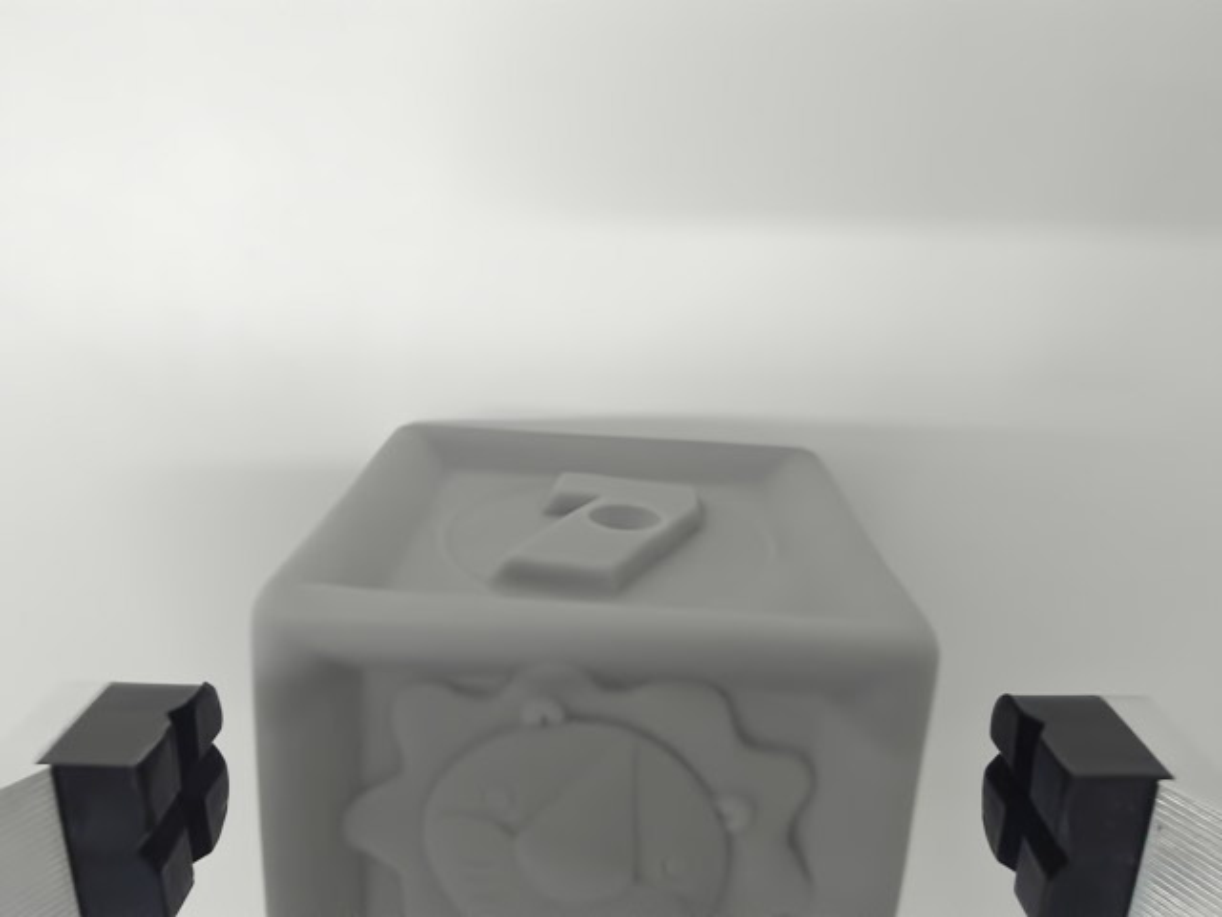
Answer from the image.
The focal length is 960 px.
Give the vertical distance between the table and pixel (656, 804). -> 5cm
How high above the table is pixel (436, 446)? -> 0cm
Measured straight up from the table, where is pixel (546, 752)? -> 5cm
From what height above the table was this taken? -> 12cm
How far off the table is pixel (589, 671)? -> 5cm
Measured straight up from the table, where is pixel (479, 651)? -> 5cm
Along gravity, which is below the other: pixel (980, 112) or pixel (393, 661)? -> Pixel (980, 112)
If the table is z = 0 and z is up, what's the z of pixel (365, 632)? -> 5cm
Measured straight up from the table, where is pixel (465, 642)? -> 5cm
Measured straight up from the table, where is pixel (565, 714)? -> 5cm
